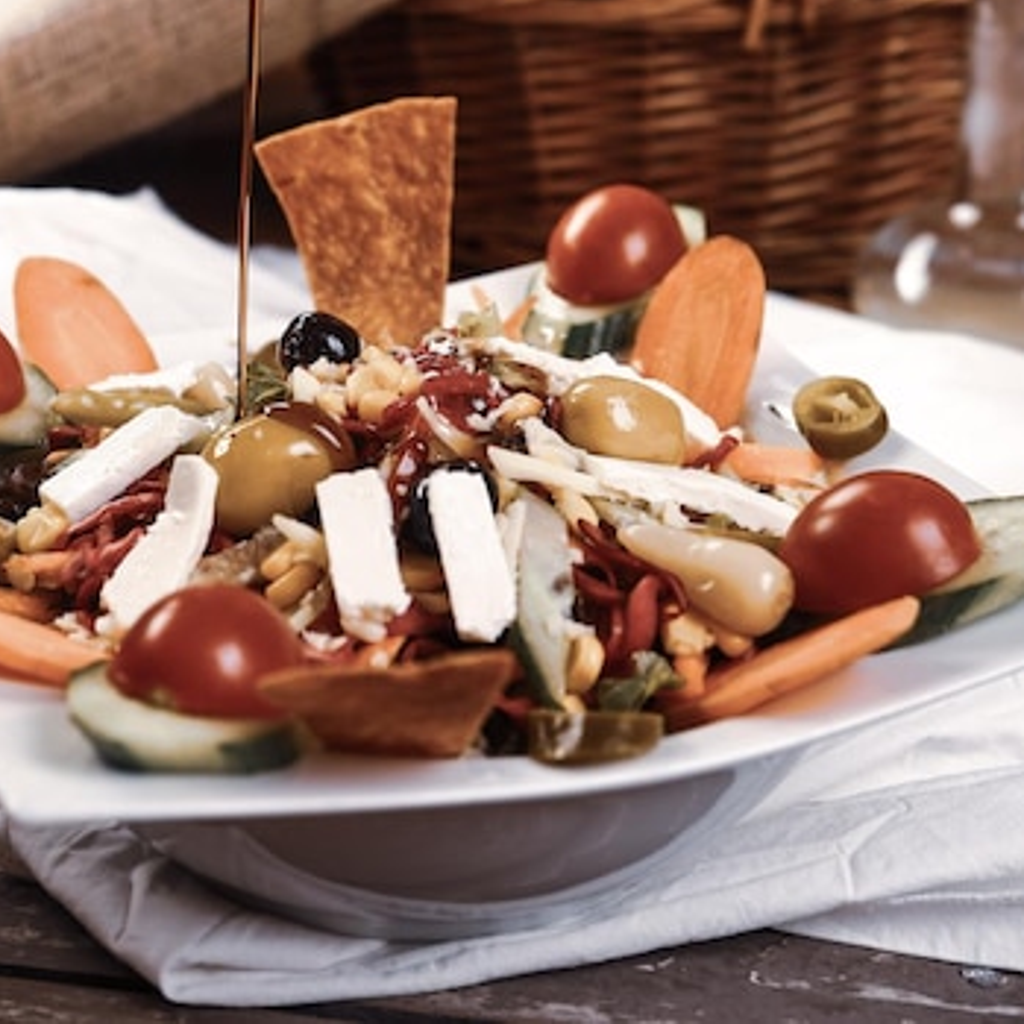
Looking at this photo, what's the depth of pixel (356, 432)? It's roughly 76.1 cm from the lens.
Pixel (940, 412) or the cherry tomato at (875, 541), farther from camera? Pixel (940, 412) is further.
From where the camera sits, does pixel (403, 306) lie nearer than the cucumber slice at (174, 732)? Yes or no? no
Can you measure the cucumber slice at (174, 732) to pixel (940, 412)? About 32.8 cm, straight-line.
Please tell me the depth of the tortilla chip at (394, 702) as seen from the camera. 62.5 cm.
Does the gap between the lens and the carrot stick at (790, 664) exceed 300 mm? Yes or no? yes
